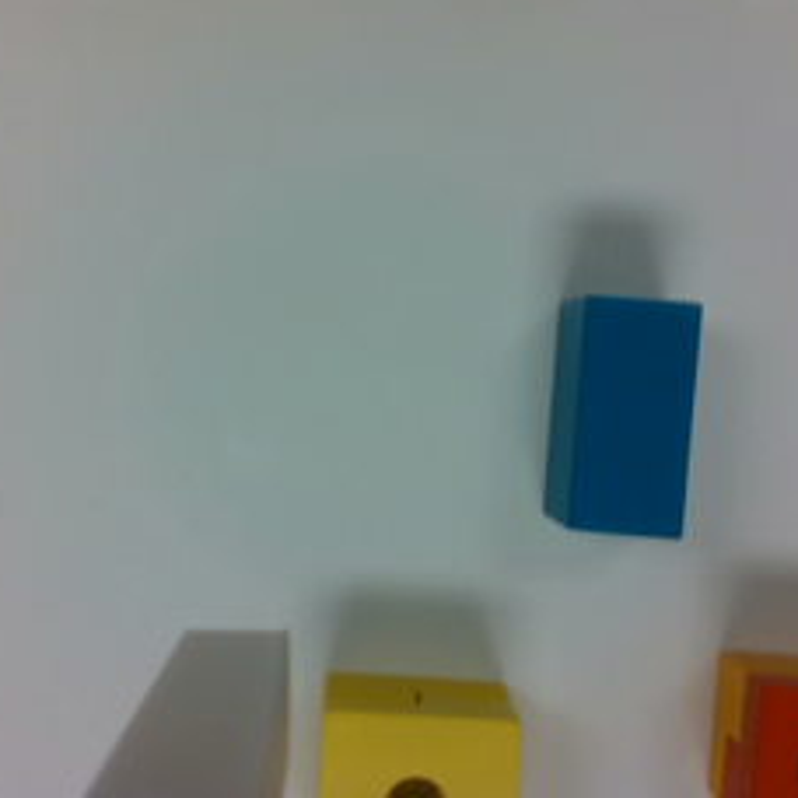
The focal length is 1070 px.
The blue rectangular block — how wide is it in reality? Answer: 0.035 m
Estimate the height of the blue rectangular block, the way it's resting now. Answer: 0.026 m
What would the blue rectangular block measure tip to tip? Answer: 0.059 m
